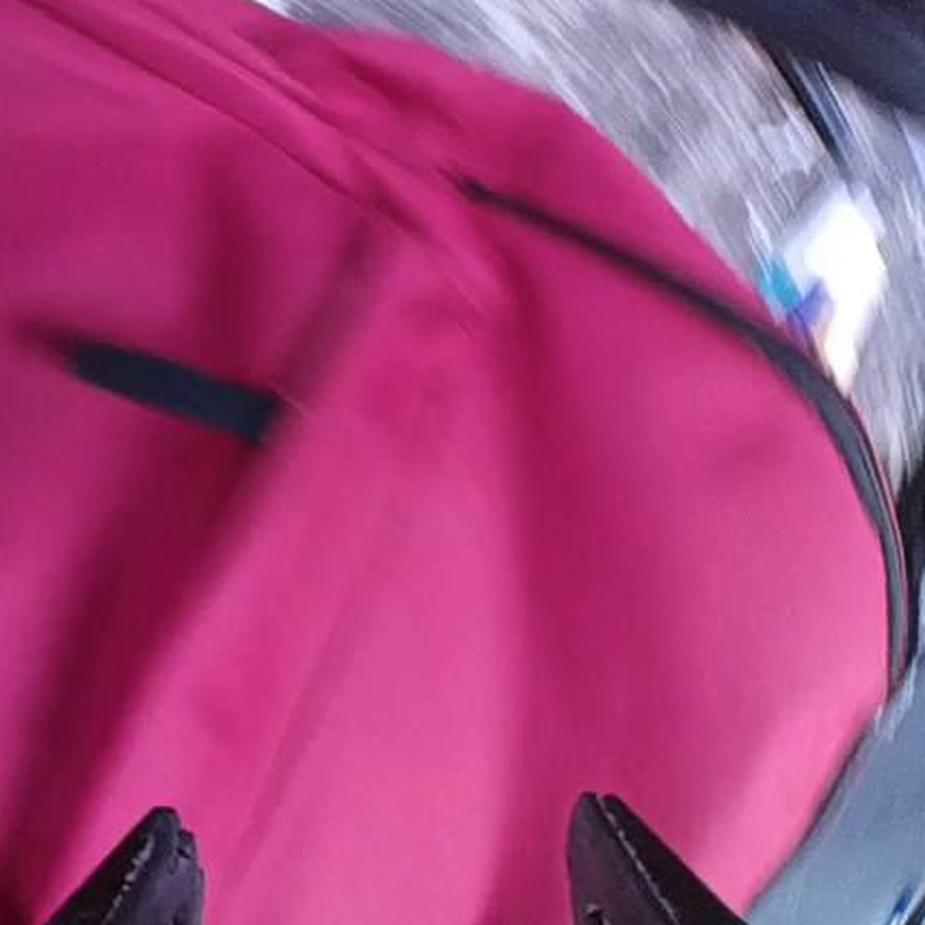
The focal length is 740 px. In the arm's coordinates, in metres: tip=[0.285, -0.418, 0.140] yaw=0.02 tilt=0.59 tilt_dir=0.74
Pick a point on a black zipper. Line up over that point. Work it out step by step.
Black zipper: pixel (785, 355)
Going straight down, the gripper lands at: (231, 673)
Gap right in the picture ≈ 0.137 m
Gap up in the picture ≈ 0.072 m
Picture right, in the arm's axes = (cos(yaw), sin(yaw)) = (cos(0.02), sin(0.02)) = (1.000, 0.020)
Picture up, in the arm's axes = (-sin(yaw), cos(yaw)) = (-0.020, 1.000)
Move = gap right × picture right + gap up × picture up = 0.137 × (1.000, 0.020) + 0.072 × (-0.020, 1.000) = (0.136, 0.075) m
Goal = tip + move = (0.285, -0.418) + (0.136, 0.075) = (0.421, -0.343) m
Distance to move = √(0.136² + 0.075²) = 0.155 m
Lined up already (within 0.02 m)? 0.155 ≥ 0.02, so no
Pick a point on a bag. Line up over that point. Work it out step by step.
Bag: pixel (238, 426)
Going straight down, the gripper lands at: (231, 673)
Gap right in the picture ≈ 0.005 m
Gap up in the picture ≈ 0.056 m
Picture right, in the arm's axes = (cos(yaw), sin(yaw)) = (cos(0.02), sin(0.02)) = (1.000, 0.020)
Picture up, in the arm's axes = (-sin(yaw), cos(yaw)) = (-0.020, 1.000)
Move = gap right × picture right + gap up × picture up = 0.005 × (1.000, 0.020) + 0.056 × (-0.020, 1.000) = (0.004, 0.056) m
Goal = tip + move = (0.285, -0.418) + (0.004, 0.056) = (0.289, -0.362) m
Distance to move = √(0.004² + 0.056²) = 0.056 m
Lined up already (within 0.02 m)? 0.056 ≥ 0.02, so no
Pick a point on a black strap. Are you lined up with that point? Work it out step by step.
Black strap: pixel (169, 387)
Going straight down, the gripper lands at: (231, 673)
Gap right in the picture ≈ -0.011 m
Gap up in the picture ≈ 0.065 m
Picture right, in the arm's axes = (cos(yaw), sin(yaw)) = (cos(0.02), sin(0.02)) = (1.000, 0.020)
Picture up, in the arm's axes = (-sin(yaw), cos(yaw)) = (-0.020, 1.000)
Move = gap right × picture right + gap up × picture up = -0.011 × (1.000, 0.020) + 0.065 × (-0.020, 1.000) = (-0.012, 0.065) m
Goal = tip + move = (0.285, -0.418) + (-0.012, 0.065) = (0.273, -0.353) m
Distance to move = √((-0.012)² + 0.065²) = 0.066 m
Lined up (within 0.02 m)? 0.066 ≥ 0.02, so no
